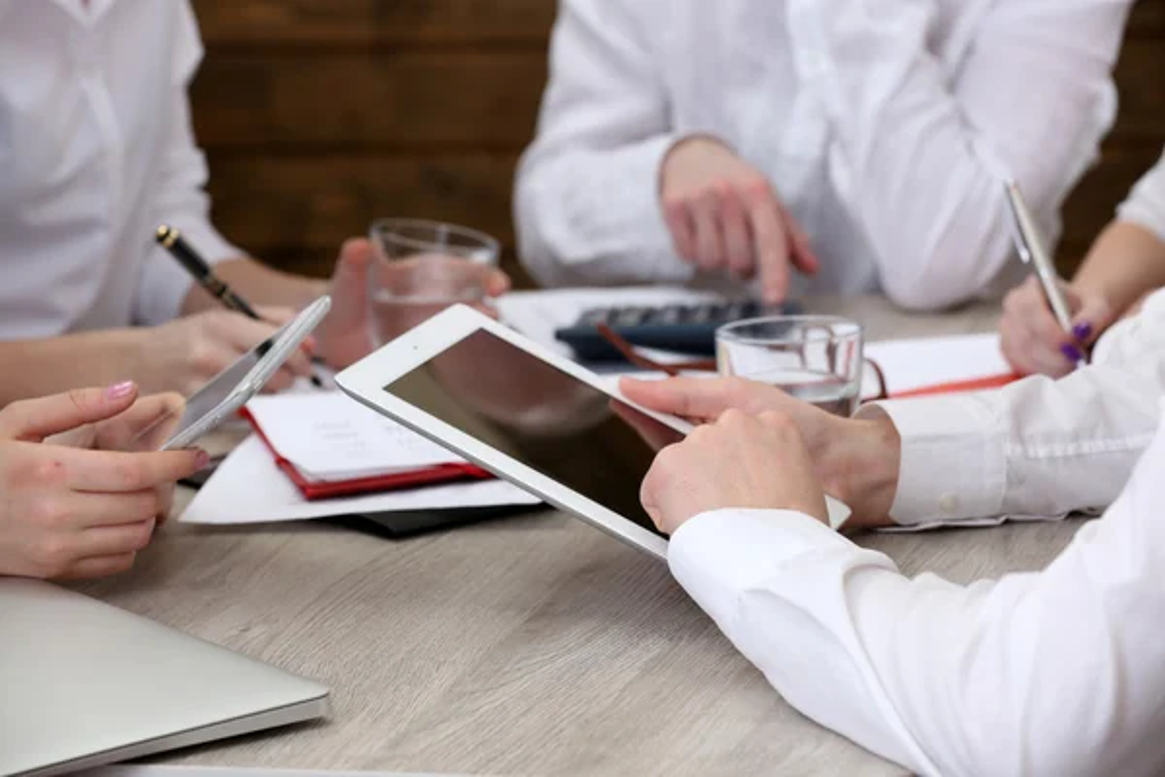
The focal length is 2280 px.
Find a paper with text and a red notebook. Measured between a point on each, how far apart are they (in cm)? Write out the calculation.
Paper with text: at (284, 502), depth ≈ 122.0 cm
Red notebook: at (367, 482), depth ≈ 122.0 cm
Gap across the image ≈ 4.6 cm
Depth gap = 122.0 - 122.0 = 0.0 cm
Distance = sqrt(gap across the image^2 + depth gap^2) = sqrt(4.6^2 + 0.0^2) = 4.6 cm
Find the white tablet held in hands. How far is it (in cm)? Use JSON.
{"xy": [523, 418], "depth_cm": 113.6}
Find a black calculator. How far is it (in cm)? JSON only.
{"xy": [663, 327], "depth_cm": 150.1}
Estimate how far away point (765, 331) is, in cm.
128.8
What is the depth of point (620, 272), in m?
1.88
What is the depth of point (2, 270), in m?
1.62
